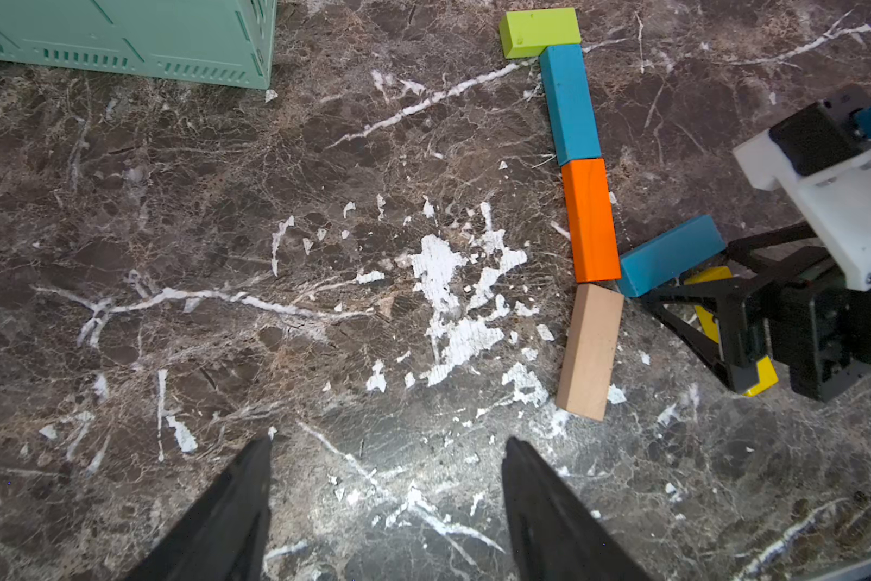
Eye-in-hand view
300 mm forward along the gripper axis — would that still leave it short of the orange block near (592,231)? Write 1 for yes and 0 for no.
0

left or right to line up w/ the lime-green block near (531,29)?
From the hand's current position, the lime-green block near (531,29) is to the right.

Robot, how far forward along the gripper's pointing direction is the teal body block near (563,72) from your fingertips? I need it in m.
The along-axis distance from the fingertips to the teal body block near (563,72) works out to 0.259 m.

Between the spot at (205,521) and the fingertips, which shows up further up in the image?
The fingertips are further up in the image.

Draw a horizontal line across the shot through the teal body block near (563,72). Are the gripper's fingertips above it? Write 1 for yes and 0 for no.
0.

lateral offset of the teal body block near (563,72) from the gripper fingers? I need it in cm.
Lining my fingers up with the teal body block near (563,72) takes a sideways move of 14.2 cm right.

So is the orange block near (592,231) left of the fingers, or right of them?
To line up with the orange block near (592,231), the gripper must shift right.

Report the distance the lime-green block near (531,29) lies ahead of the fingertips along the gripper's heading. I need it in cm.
The axial distance from the jaws to the lime-green block near (531,29) is 27.5 cm.

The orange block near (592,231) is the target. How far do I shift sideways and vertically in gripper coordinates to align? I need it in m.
The sideways and vertical offset from the gripper's axis to the orange block near (592,231) is 0.158 m right and 0.023 m down.

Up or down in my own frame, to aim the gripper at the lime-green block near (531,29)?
To aim directly at the lime-green block near (531,29), the end effector must shift, in its own frame, up.

